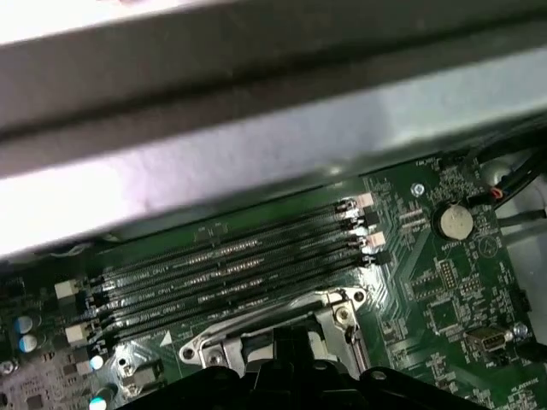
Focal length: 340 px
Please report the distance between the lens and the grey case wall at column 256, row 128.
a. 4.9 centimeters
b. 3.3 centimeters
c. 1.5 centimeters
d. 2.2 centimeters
b
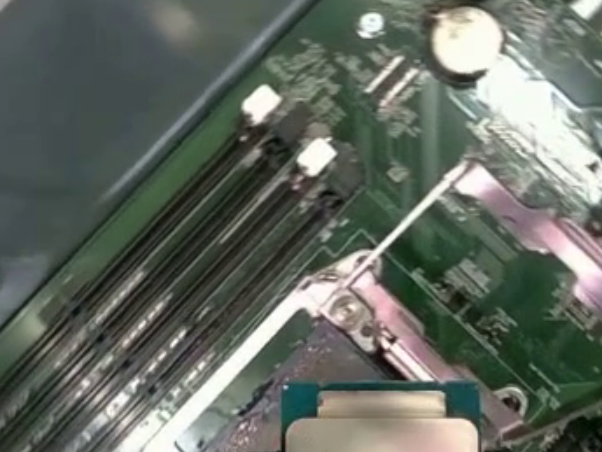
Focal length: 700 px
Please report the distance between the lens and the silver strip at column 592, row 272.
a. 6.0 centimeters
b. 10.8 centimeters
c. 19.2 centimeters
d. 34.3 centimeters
c
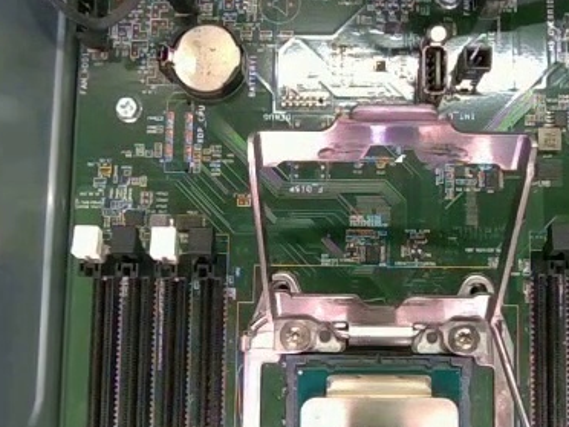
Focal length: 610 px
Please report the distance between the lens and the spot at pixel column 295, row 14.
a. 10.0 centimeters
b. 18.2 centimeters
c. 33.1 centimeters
b
